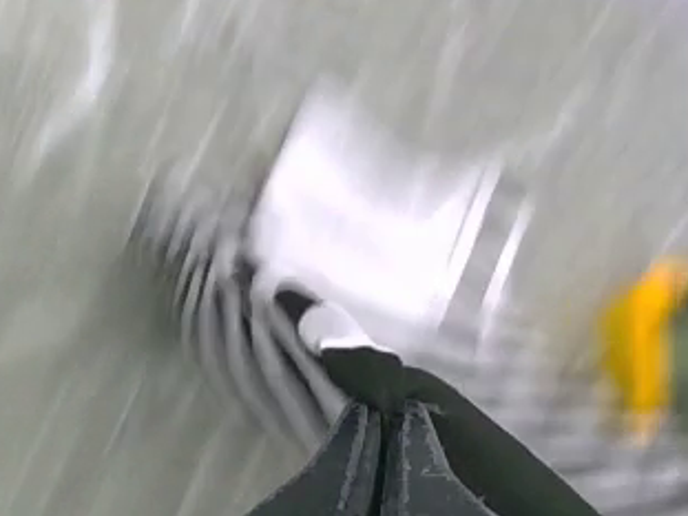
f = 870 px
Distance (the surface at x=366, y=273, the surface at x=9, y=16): 0.262 meters
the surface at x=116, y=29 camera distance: 0.520 meters
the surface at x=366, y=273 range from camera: 0.596 meters
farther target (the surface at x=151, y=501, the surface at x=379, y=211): the surface at x=379, y=211
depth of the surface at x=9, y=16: 0.484 meters
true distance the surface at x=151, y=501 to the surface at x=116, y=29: 0.268 meters
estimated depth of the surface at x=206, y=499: 0.494 meters
